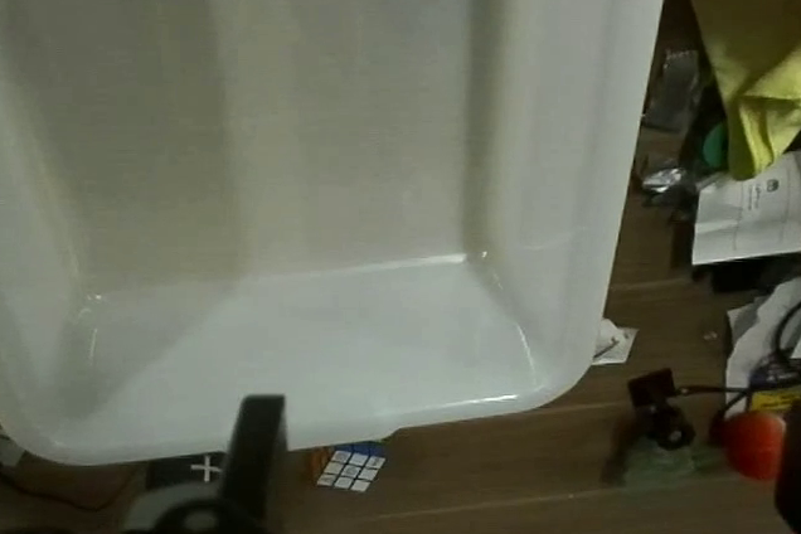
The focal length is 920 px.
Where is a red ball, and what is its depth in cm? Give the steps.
Position in the image: (757, 446)
Opposite edges: (744, 476), (752, 411)
Size in the image = sqrt((752 - 744)^2 + (476 - 411)^2) = 65 px
Physical size ≈ 7.7 cm
Depth = focal length * physical size / size in the image = 920 * 7.7 / 65 = 109.0 cm
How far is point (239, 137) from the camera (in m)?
0.441
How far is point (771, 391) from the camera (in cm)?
102.5
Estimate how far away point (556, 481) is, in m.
1.124
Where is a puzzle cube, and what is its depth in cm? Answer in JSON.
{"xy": [350, 466], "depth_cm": 95.6}
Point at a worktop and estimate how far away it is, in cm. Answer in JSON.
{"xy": [510, 524], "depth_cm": 117.2}
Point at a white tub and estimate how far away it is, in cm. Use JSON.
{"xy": [309, 360], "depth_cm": 46.1}
